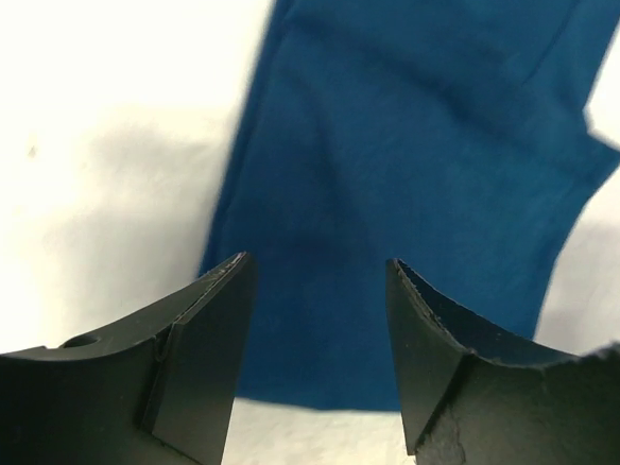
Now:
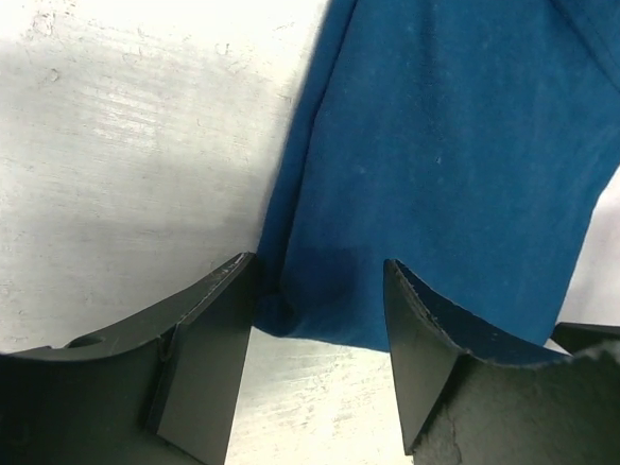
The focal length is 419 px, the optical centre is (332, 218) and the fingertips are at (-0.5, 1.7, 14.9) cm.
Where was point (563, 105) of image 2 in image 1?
[485, 181]
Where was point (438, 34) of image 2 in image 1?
[336, 139]
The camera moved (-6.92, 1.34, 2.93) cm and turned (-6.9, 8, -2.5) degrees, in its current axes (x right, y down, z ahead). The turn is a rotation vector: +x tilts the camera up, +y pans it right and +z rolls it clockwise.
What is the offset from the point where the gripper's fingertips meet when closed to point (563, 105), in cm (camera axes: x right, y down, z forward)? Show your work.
Same point in image 1: (485, 181)
Lens distortion: small
With the camera's turn undone = (485, 181) rotated by (6.9, -8, 2.5) degrees = (426, 137)
Disparity in x = 426 - 563 = -137 px
Pixels from centre = 426 - 332 = 94 px
Depth = (focal length * move right - pixels from centre * move ahead) / disparity = (419 * (-6.92) - 94 * 2.93) / (-137) = (-2899.48 - 275.42) / (-137) = -3174.9 / (-137) = 23.2 cm
Right of the camera: about 13.0 cm
Down from the camera: about -6.3 cm
From the fingertips = (right, down, depth) - fingertips = (13.0, -6.3, 23.2) - (-0.5, 1.7, 14.9) = (13.5, -8.0, 8.3) cm
Between the fingers? no
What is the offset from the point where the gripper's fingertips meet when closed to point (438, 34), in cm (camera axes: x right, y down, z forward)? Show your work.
Same point in image 1: (336, 139)
Lens distortion: small
With the camera's turn undone = (336, 139) rotated by (6.9, -8, 2.5) degrees = (281, 83)
Disparity in x = 281 - 438 = -157 px
Pixels from centre = 281 - 332 = -51 px
Depth = (focal length * move right - pixels from centre * move ahead) / disparity = (419 * (-6.92) - (-51) * 2.93) / (-157) = (-2899.48 - (-149.43)) / (-157) = -2750.05 / (-157) = 17.5 cm
Right of the camera = (x - centre x) * depth / focal length = (438 - 332) * 17.5 / 419 = 4.4 cm
Down from the camera = (y - centre y) * depth / focal length = (34 - 218) * 17.5 / 419 = -7.7 cm
From the fingertips = (right, down, depth) - fingertips = (4.4, -7.7, 17.5) - (-0.5, 1.7, 14.9) = (4.9, -9.4, 2.6) cm
Between the fingers? no
